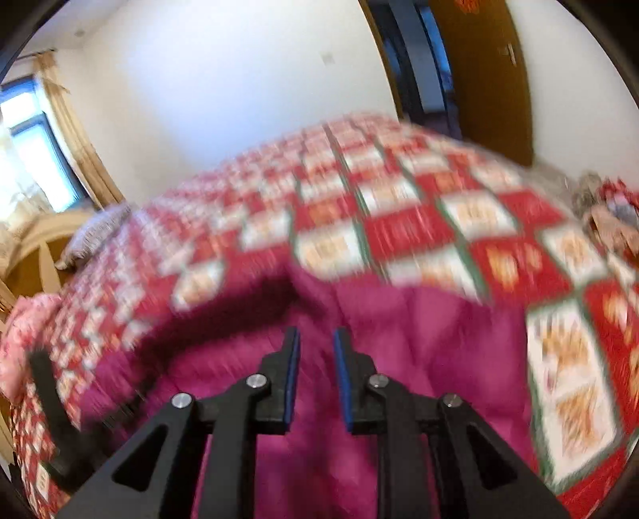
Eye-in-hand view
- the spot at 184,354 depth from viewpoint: 21.8 cm
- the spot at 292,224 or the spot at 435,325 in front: the spot at 435,325
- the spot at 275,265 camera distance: 29.9 cm
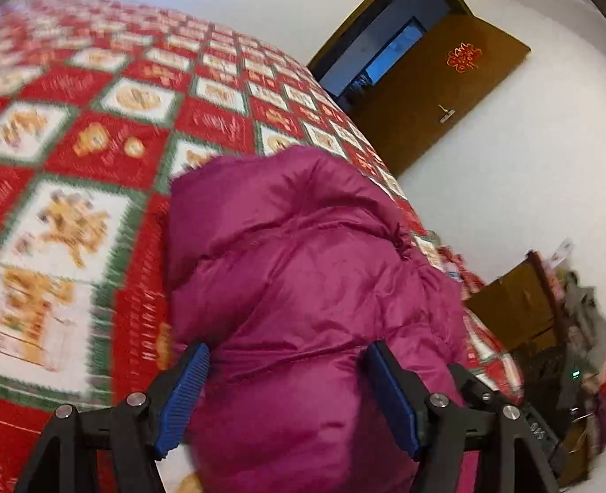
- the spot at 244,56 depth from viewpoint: 61.6 cm
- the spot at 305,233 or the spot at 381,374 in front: the spot at 381,374
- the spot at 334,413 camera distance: 8.7 cm
